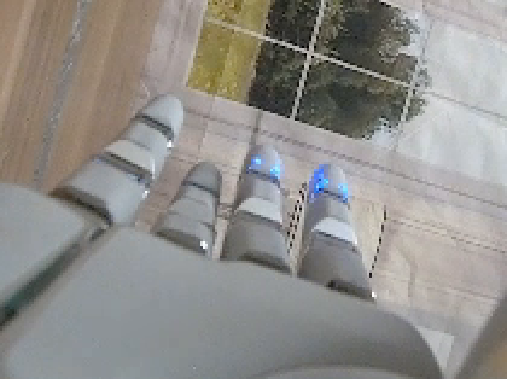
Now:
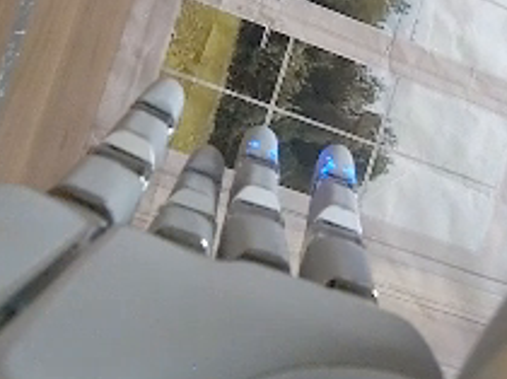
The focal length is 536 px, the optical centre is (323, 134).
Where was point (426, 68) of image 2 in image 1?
[459, 10]
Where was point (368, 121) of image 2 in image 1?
[403, 64]
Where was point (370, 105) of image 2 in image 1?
[405, 47]
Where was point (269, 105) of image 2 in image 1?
[307, 50]
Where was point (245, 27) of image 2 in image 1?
out of view
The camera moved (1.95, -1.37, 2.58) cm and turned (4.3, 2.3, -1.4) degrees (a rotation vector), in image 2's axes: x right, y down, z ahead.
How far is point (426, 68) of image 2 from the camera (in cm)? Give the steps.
In image 1: (459, 10)
Lens distortion: small, but non-square pixels can throw off triangulation
Estimated depth ≈ 63.1 cm
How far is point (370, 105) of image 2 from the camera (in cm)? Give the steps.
In image 1: (405, 47)
Lens distortion: small, but non-square pixels can throw off triangulation
Estimated depth ≈ 62.4 cm
